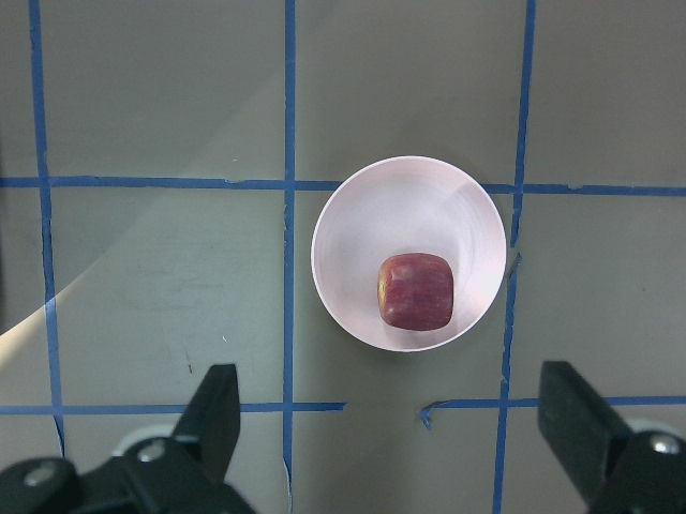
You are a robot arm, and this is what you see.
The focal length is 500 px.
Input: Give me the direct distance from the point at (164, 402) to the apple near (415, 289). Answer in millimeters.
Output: about 289 millimeters
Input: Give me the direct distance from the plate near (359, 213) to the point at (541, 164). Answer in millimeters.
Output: about 198 millimeters
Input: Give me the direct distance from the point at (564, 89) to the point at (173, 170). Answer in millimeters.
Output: about 403 millimeters
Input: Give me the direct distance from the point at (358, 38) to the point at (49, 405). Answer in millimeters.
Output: about 485 millimeters
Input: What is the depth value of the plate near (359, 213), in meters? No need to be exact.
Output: about 0.51 meters
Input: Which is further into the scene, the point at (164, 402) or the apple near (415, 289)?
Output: the point at (164, 402)
